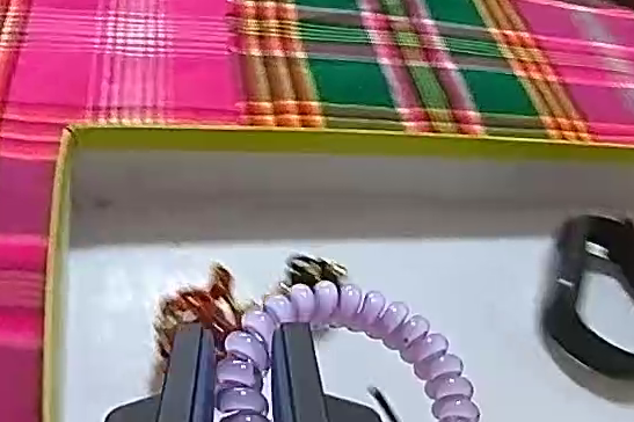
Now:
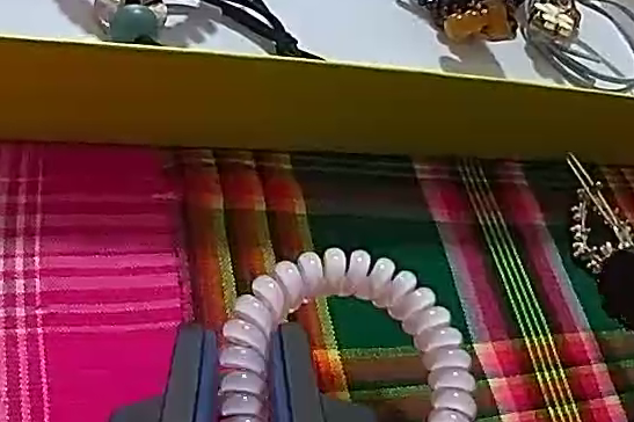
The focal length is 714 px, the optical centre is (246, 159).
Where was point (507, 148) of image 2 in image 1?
out of view
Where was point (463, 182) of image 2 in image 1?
out of view
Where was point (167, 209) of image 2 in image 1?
out of view
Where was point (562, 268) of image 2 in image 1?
out of view
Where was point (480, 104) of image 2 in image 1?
out of view
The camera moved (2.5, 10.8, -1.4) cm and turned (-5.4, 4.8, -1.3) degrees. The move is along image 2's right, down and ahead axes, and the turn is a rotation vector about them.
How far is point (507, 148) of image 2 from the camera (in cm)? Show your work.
Match in image 1: out of view, so can't triangulate
Estimated depth ≈ 20.0 cm
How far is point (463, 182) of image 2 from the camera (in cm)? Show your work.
Match in image 1: out of view, so can't triangulate
Estimated depth ≈ 19.7 cm
